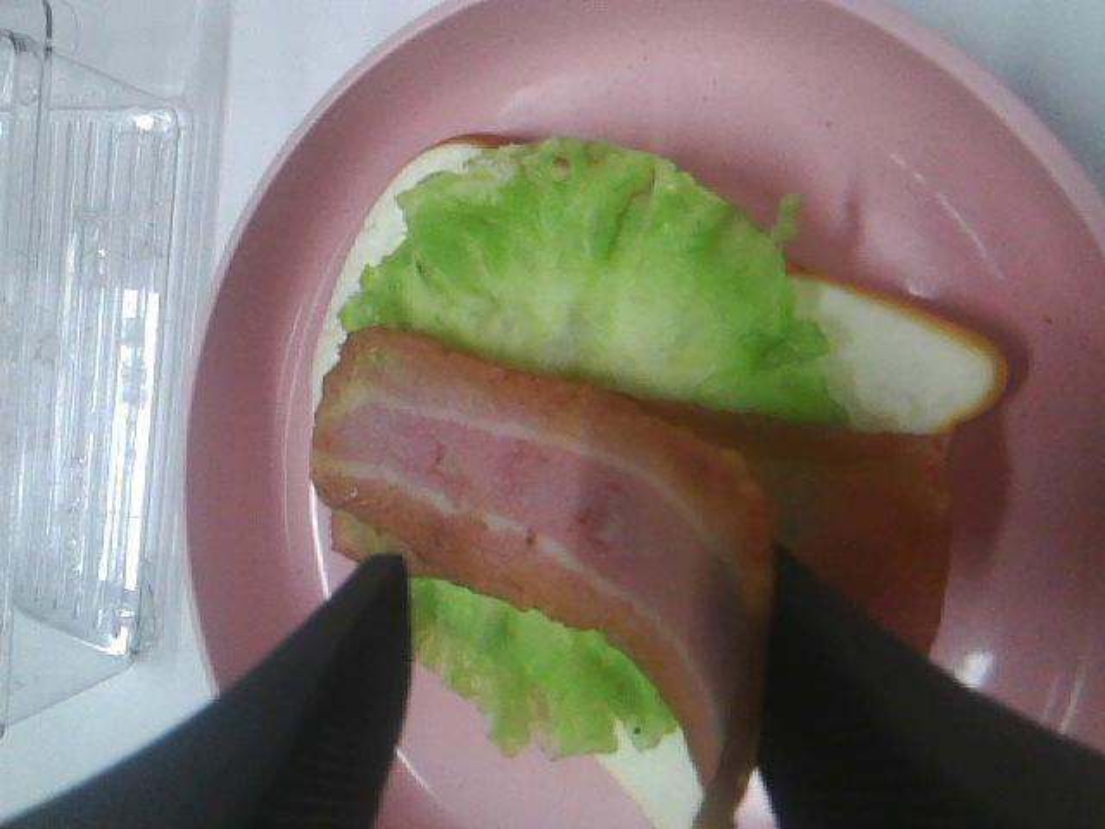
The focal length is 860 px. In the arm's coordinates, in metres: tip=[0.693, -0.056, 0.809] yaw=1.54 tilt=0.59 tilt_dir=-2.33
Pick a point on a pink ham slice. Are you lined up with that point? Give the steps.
Pink ham slice: pixel (536, 491)
Spot straight below the gripper: (682, 540)
Error right in the picture ≈ -0.017 m
Error up in the picture ≈ 0.011 m
Picture right, in the arm's axes = (cos(yaw), sin(yaw)) = (cos(1.54), sin(1.54)) = (0.031, 1.000)
Picture up, in the arm's axes = (-sin(yaw), cos(yaw)) = (-1.000, 0.031)
Move = error right × picture right + error up × picture up = -0.017 × (0.031, 1.000) + 0.011 × (-1.000, 0.031) = (-0.012, -0.017) m
New position = tip + move = (0.693, -0.056) + (-0.012, -0.017) = (0.681, -0.073) m
Length of the move = √((-0.012)² + (-0.017)²) = 0.021 m
Lined up (within 0.02 m)? 0.021 ≥ 0.02, so no
